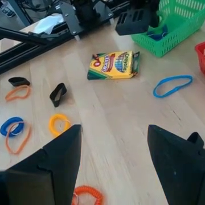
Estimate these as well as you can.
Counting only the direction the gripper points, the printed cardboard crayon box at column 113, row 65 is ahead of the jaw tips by 32cm.
